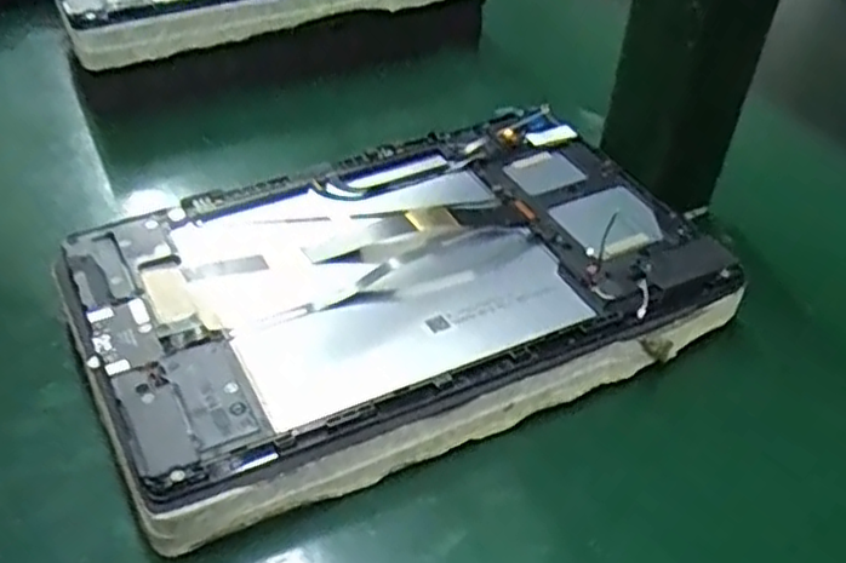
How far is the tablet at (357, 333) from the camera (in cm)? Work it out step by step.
Edges: (116, 468), (727, 245)
Physical size ≈ 27.0 cm
Size in pixels = sqrt((727 - 116)^2 + (468 - 245)^2) = 650 px
Focal length ≈ 830 px
Depth = focal length * physical size / size in pixels = 830 * 27.0 / 650 = 34.5 cm
